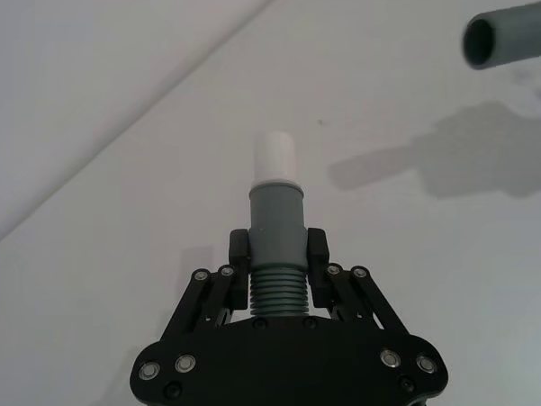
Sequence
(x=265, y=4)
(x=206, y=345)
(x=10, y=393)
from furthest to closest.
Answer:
1. (x=265, y=4)
2. (x=10, y=393)
3. (x=206, y=345)

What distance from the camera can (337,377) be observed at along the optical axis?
0.317 ft

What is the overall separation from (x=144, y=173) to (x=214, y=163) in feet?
0.19

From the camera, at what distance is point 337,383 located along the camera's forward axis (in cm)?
9.5

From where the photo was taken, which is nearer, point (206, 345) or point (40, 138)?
point (206, 345)

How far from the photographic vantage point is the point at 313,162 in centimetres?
29.1

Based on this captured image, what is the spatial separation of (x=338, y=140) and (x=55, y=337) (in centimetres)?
25.0

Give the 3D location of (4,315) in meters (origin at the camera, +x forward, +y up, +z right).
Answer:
(0.219, -0.071, -0.169)

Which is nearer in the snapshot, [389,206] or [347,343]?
[347,343]

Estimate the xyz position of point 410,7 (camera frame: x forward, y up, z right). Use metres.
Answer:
(0.430, 0.239, 0.171)

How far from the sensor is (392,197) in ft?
0.89

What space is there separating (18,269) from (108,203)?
0.240ft

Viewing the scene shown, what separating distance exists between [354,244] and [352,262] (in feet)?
0.05

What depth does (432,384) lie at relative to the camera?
95 mm

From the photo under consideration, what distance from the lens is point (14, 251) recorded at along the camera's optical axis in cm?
24.4

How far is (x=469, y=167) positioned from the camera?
291mm

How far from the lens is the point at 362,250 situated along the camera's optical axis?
0.808 feet

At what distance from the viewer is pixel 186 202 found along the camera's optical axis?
0.880 feet

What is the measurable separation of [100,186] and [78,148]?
0.06m

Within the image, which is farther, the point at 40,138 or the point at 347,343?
the point at 40,138

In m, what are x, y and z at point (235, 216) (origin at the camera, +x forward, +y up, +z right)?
(0.261, -0.010, -0.026)

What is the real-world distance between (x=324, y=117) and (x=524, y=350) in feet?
0.73

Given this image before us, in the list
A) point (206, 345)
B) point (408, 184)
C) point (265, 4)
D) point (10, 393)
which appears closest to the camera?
point (206, 345)
